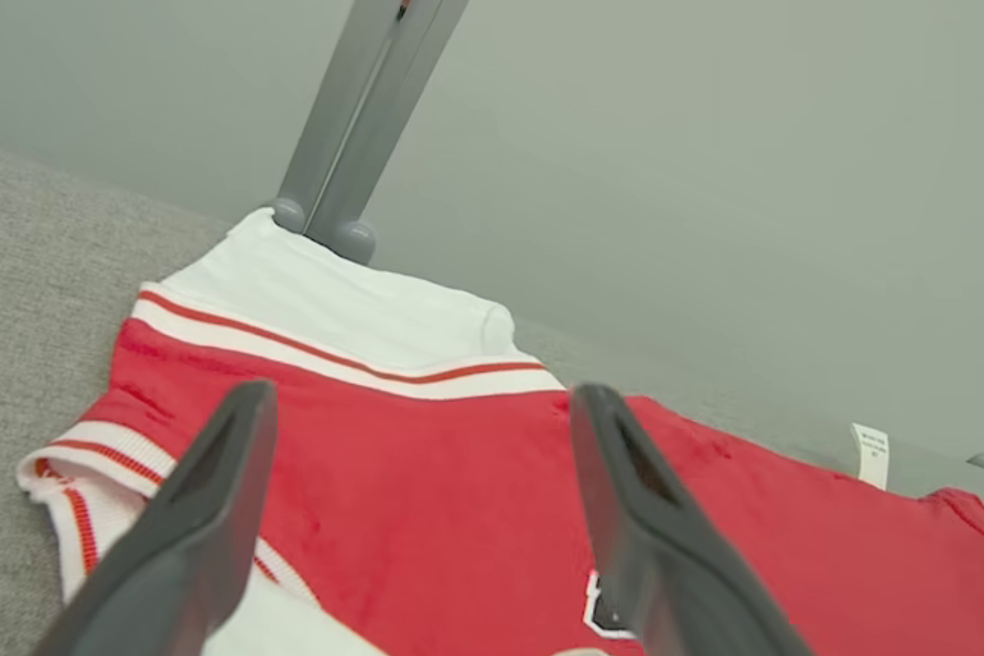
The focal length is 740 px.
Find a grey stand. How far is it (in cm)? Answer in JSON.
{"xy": [382, 55], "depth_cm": 54.7}
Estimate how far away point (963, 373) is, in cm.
88.2
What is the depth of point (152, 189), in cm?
58.8
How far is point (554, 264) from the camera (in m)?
0.69
